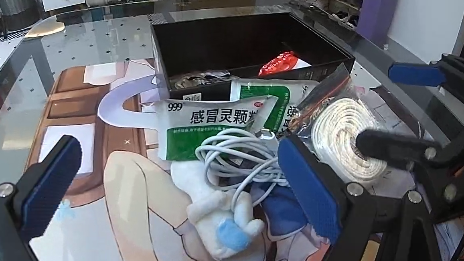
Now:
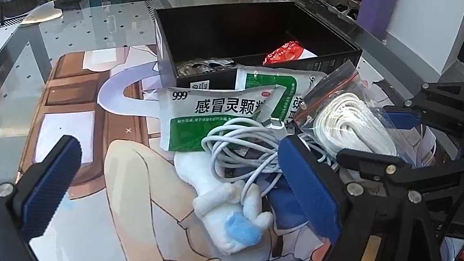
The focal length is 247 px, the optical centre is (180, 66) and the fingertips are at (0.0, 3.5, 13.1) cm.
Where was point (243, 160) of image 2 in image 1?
[237, 170]
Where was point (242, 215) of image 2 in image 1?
[233, 221]
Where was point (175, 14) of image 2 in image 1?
[170, 29]
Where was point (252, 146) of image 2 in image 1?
[244, 156]
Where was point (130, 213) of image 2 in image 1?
[128, 221]
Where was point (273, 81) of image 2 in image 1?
[266, 91]
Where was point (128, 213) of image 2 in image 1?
[126, 220]
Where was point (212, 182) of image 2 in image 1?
[205, 190]
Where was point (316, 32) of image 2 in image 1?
[310, 42]
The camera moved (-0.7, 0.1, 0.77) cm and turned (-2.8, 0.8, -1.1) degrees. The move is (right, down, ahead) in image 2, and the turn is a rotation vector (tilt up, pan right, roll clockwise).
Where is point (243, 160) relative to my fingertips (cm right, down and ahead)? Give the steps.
Match in image 1: (237, 170)
Lens distortion: too large to triangulate
Estimated depth ~ 15.7 cm
Right of the camera ~ 4.4 cm
Down from the camera ~ 6.4 cm
Offset = (right, down, depth) - fingertips = (4.4, 6.4, 15.7) - (0.0, 3.5, 13.1) = (4.4, 2.9, 2.6) cm
Between the fingers? no
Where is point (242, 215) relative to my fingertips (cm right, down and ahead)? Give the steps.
Match in image 1: (233, 221)
Lens distortion: large, but it has little effect on this depth
Corrected for the turn = (233, 221) rotated by (2.8, -0.8, 1.1) degrees = (225, 205)
Shift in x = 225 - 242 = -17 px
Pixels from centre = 225 - 180 = 45 px
Depth = (focal length * move right - pixels from centre * move ahead) / shift = (247 * (-0.7) - 45 * 0.77) / (-17) = (-172.9 - 34.65) / (-17) = -207.55 / (-17) = 12.2 cm
Right of the camera ~ 3.6 cm
Down from the camera ~ 8.7 cm
Offset = (right, down, depth) - fingertips = (3.6, 8.7, 12.2) - (0.0, 3.5, 13.1) = (3.6, 5.2, -0.9) cm
Between the fingers? no
